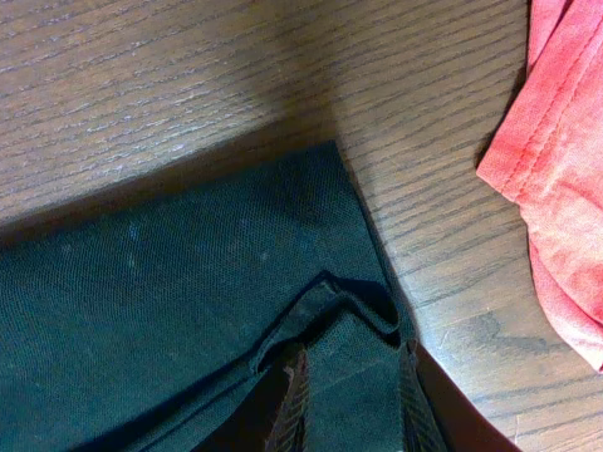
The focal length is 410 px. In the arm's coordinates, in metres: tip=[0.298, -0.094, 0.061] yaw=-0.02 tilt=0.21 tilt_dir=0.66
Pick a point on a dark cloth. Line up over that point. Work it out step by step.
Dark cloth: at (127, 319)
Going straight down, the gripper lands at: (324, 260)
Offset right in the image ~ -0.078 m
Offset up in the image ~ -0.022 m
Image right, in the arm's axes = (cos(yaw), sin(yaw)) = (cos(-0.02), sin(-0.02)) = (1.000, -0.020)
Image up, in the arm's axes = (-sin(yaw), cos(yaw)) = (0.020, 1.000)
Move = offset right * image right + offset up * image up = -0.078 * (1.000, -0.020) + (-0.022) * (0.020, 1.000) = (-0.078, -0.020) m
Goal = tip + move = (0.298, -0.094) + (-0.078, -0.020) = (0.220, -0.114) m
Distance to move = sqrt((-0.078)**2 + (-0.020)**2) = 0.081 m
Lined up before moving (within 0.02 m)? 0.081 >= 0.02, so no
